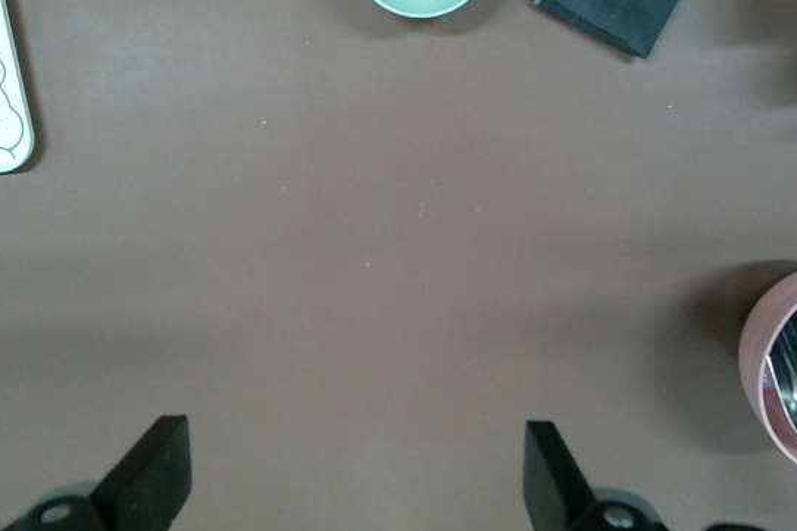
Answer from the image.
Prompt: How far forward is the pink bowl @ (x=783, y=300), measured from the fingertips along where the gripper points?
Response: 299 mm

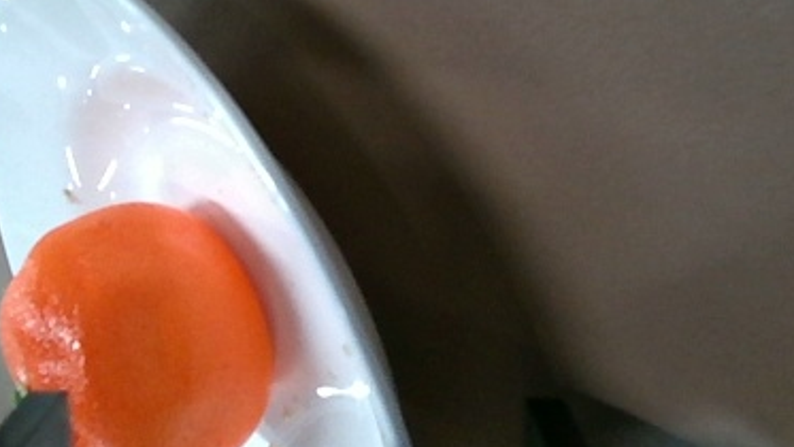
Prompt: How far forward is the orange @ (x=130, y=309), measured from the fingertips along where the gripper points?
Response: 22 mm

